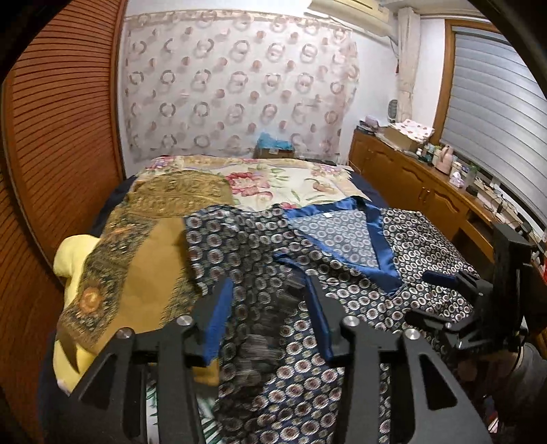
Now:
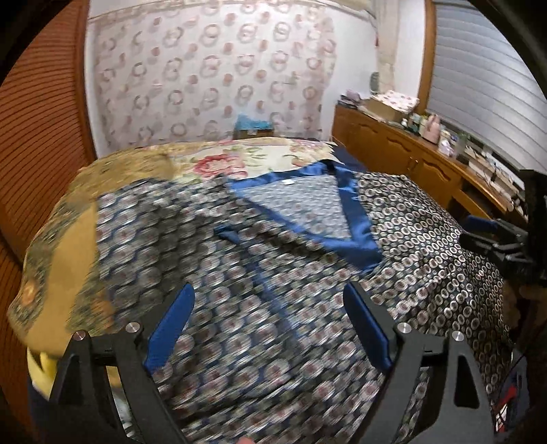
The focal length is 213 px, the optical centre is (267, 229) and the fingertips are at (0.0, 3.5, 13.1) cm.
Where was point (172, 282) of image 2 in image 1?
[252, 297]
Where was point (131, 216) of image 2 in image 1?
[218, 240]
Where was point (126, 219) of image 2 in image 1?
[215, 243]
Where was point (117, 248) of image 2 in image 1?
[211, 267]
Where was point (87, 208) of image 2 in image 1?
[156, 224]
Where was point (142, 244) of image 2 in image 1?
[231, 266]
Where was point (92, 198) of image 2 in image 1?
[160, 214]
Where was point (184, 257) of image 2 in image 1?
[257, 277]
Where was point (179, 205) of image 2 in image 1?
[247, 231]
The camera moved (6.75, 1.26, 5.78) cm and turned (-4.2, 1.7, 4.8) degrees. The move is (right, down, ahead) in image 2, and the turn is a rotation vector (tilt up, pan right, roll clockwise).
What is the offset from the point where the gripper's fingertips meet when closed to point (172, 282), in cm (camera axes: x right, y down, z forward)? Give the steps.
Match in image 1: (252, 297)
Lens distortion: too large to triangulate
Depth by eye ≈ 17.4 cm
Right of the camera ≈ -8.6 cm
Down from the camera ≈ 4.7 cm
From the fingertips = (right, down, depth) - fingertips = (-8.6, 4.7, 17.4) - (0.0, 3.5, 13.1) = (-8.6, 1.2, 4.3) cm
Between the fingers? no
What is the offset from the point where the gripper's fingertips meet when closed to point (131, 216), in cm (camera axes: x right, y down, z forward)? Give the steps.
Match in image 1: (218, 240)
Lens distortion: too large to triangulate
Depth by eye ≈ 17.0 cm
Right of the camera ≈ -12.8 cm
Down from the camera ≈ -1.2 cm
From the fingertips = (right, down, depth) - fingertips = (-12.8, -1.2, 17.0) - (0.0, 3.5, 13.1) = (-12.8, -4.7, 3.9) cm
Between the fingers? no
